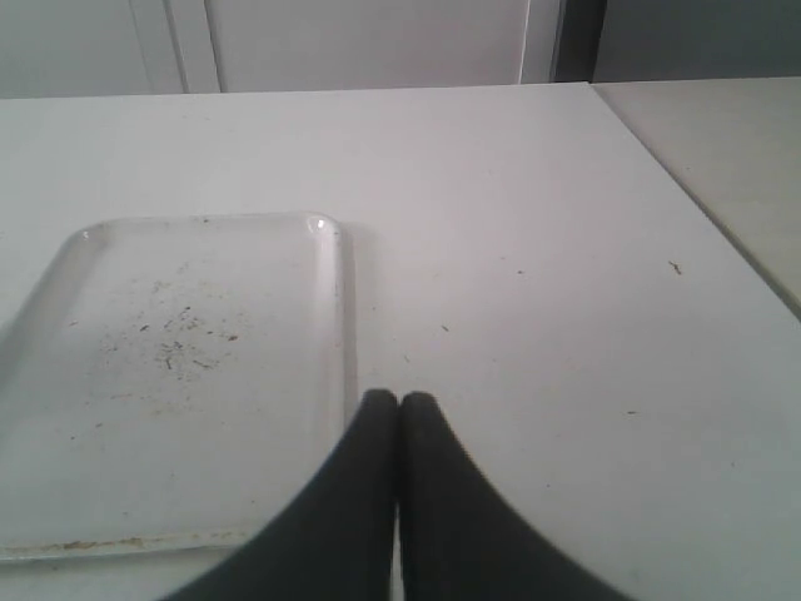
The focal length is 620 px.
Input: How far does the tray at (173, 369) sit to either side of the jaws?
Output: Something like 12.3 centimetres left.
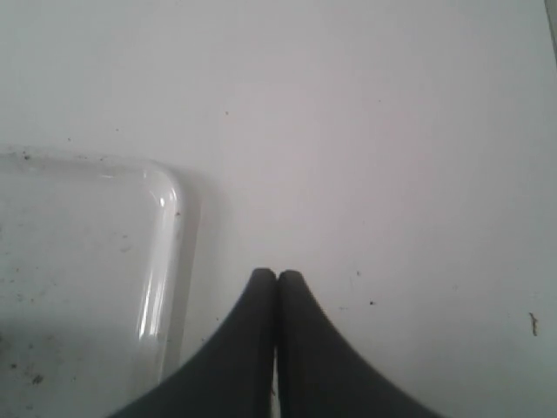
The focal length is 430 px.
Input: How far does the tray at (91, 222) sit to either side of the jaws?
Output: Something like 11.0 centimetres left.
